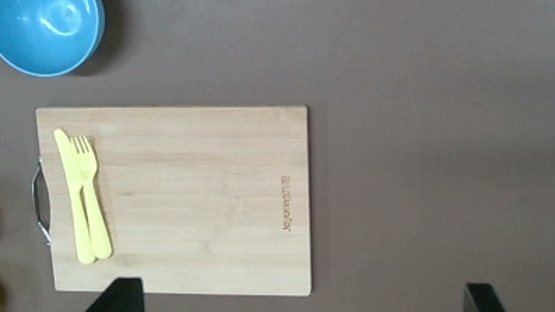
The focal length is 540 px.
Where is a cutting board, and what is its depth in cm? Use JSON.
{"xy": [202, 185], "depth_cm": 65.9}
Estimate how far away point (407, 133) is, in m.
0.65
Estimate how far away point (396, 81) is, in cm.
64.1
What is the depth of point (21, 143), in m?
0.67
